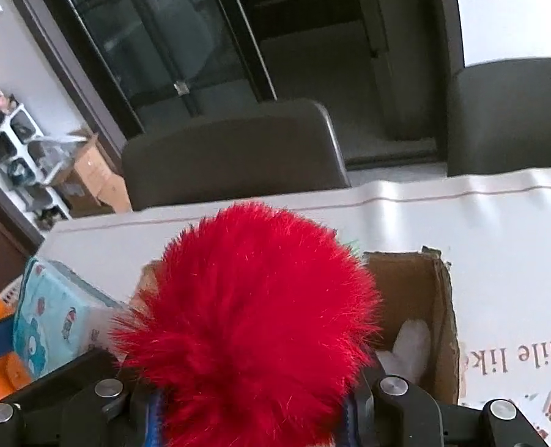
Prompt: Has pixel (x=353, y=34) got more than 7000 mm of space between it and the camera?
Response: nope

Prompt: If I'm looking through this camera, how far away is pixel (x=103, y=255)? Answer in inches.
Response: It's 22.8 in away.

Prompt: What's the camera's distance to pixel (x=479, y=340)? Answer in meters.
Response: Roughly 0.317 m.

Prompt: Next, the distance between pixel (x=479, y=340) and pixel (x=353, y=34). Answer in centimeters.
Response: Just about 288.6 cm.

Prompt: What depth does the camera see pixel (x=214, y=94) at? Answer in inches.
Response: Looks like 58.2 in.

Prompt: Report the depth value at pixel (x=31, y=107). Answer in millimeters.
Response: Looks like 1479 mm.

